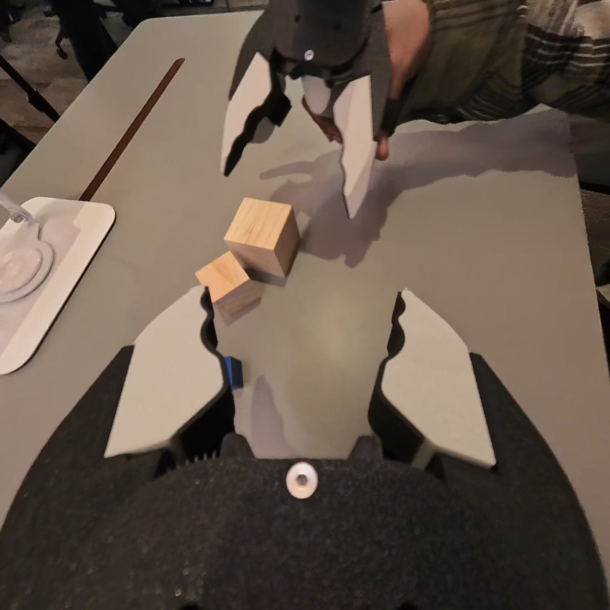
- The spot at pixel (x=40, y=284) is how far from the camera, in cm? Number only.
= 30.3
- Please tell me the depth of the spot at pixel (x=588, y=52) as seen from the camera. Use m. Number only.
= 0.197
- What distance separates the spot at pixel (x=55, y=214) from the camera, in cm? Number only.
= 34.5
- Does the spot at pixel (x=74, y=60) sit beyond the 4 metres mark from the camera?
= No.
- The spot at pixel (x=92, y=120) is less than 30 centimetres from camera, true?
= No.
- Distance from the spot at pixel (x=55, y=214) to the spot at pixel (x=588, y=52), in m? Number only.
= 0.578
